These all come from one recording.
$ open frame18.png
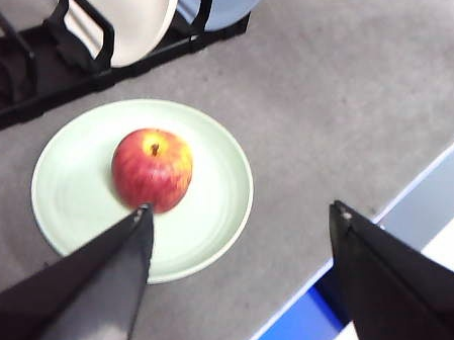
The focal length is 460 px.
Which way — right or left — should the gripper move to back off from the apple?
Right.

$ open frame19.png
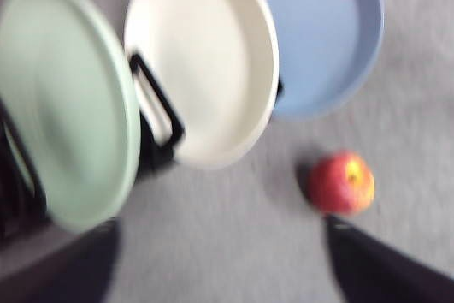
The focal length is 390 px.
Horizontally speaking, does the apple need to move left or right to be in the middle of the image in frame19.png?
Left.

